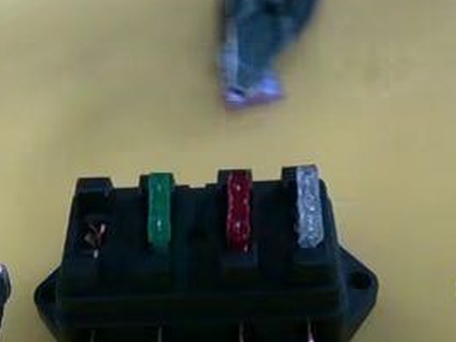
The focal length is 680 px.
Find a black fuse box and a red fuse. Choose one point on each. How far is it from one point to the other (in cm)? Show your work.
Black fuse box: pixel (207, 303), depth ≈ 13.8 cm
Red fuse: pixel (236, 224), depth ≈ 13.9 cm
Gap across the image ≈ 1.7 cm
Depth gap = 13.9 − 13.8 = 0.1 cm
Total distance = √(gap across the image² + depth gap²) = √(1.7² + 0.1²) = 1.7 cm
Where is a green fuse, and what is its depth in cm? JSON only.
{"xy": [161, 183], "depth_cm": 14.7}
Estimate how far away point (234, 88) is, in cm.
21.0
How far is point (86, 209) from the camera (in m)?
0.15
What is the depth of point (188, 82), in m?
0.23
